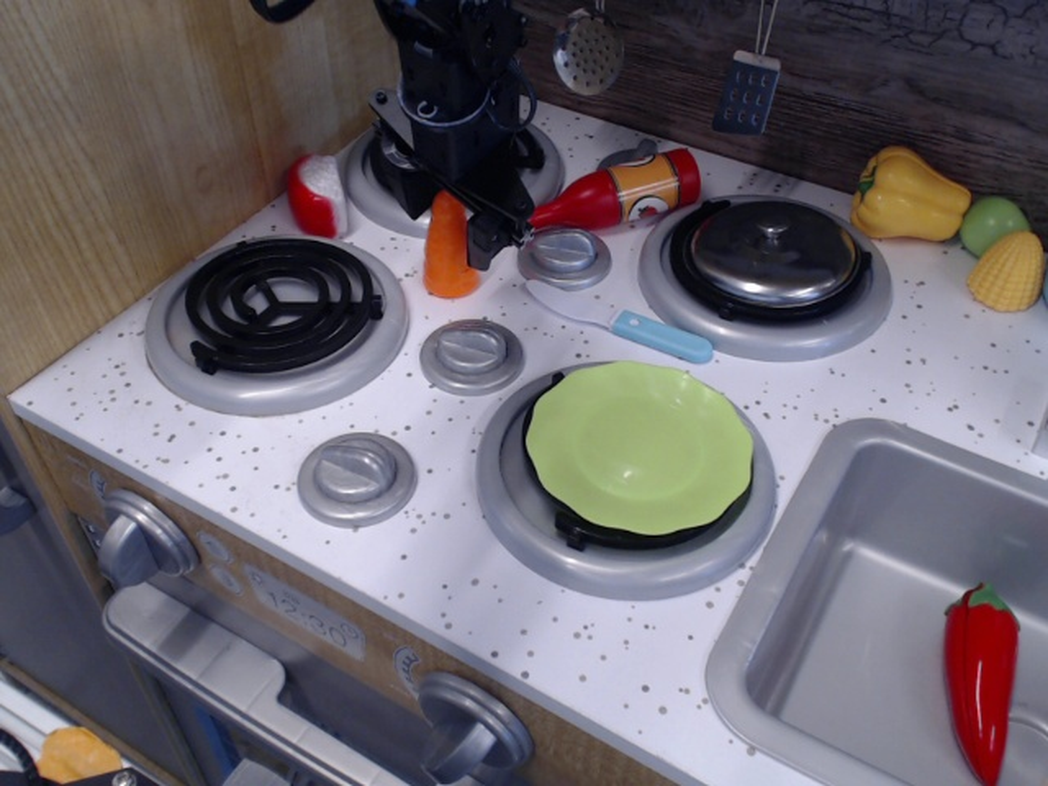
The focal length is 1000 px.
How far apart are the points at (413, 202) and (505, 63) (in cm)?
13.0
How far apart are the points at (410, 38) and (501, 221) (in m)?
0.10
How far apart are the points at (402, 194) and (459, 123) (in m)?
0.10
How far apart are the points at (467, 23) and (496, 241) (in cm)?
13.4
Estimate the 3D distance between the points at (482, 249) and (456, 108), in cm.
8.7
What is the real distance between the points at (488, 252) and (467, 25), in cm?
14.1
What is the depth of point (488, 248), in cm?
48.6
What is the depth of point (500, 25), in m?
0.39
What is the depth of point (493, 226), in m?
0.47
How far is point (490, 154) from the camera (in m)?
0.47
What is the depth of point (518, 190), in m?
0.46
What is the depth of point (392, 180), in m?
0.51
